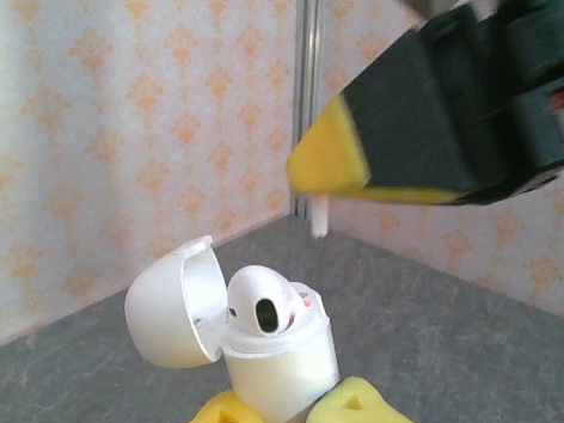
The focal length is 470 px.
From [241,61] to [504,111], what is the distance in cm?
69.9

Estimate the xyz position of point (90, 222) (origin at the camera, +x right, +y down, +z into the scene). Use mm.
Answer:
(-273, 16, 668)

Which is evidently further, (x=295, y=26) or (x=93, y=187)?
(x=295, y=26)

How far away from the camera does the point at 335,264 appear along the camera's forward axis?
2.657ft

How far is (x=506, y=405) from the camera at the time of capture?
52.6cm

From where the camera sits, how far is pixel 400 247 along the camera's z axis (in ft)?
2.963

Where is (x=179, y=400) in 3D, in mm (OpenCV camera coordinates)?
(-116, 215, 519)

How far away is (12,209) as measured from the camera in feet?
1.906

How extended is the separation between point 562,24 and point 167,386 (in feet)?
1.725

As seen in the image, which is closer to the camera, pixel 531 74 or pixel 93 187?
pixel 531 74

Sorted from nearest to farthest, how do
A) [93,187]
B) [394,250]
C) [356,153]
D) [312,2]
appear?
[356,153]
[93,187]
[312,2]
[394,250]

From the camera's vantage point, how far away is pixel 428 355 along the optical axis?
0.602 meters

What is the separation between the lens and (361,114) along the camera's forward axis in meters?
0.167

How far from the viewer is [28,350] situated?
1.929 ft

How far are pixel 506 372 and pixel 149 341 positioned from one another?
60.7 centimetres

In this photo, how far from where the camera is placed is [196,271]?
0.333 feet

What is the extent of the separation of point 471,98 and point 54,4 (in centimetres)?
55.7
